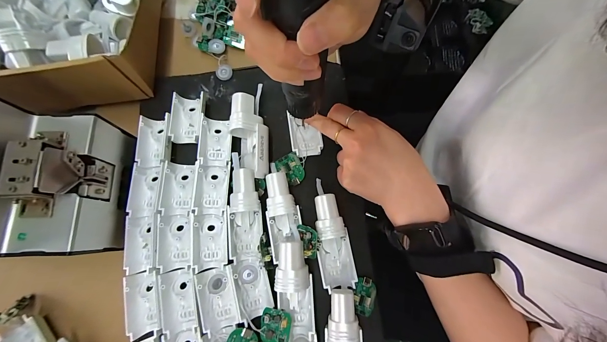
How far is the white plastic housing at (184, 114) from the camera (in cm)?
30.2
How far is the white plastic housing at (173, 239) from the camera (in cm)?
27.0
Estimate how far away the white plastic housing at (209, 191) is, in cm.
28.3
